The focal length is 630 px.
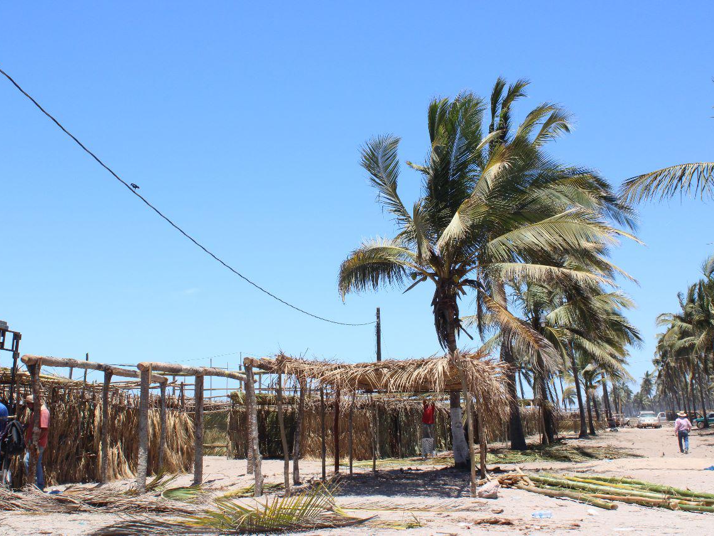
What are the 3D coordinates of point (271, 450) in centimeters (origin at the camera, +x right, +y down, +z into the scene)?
(-287, 612, 2130)

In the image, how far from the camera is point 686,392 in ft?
210

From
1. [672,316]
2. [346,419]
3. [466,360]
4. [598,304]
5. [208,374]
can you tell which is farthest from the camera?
[672,316]

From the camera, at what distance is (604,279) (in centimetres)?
1435

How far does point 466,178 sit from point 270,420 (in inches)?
438

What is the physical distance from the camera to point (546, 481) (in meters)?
11.2

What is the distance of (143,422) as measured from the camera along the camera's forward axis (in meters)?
10.7

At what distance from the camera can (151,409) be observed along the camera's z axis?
15.2 meters

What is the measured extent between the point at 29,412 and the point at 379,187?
8.33 metres

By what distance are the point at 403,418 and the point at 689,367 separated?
81.7 feet

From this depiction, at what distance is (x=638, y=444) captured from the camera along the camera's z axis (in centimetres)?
2636

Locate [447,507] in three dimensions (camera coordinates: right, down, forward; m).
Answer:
(1.28, 3.39, 9.00)

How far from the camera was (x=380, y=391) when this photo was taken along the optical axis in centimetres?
1323

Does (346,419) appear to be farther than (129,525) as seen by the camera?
Yes

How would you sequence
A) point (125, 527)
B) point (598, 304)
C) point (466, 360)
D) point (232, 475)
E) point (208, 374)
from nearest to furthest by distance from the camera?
1. point (125, 527)
2. point (466, 360)
3. point (208, 374)
4. point (232, 475)
5. point (598, 304)

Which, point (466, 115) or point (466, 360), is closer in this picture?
point (466, 360)

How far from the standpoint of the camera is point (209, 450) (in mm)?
22009

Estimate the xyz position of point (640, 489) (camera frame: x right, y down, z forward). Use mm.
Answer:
(4399, 3434, 9847)

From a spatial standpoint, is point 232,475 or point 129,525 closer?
point 129,525

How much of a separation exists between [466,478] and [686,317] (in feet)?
74.2

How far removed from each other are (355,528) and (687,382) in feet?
205

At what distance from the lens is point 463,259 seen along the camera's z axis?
14089 mm

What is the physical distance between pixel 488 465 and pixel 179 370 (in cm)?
768
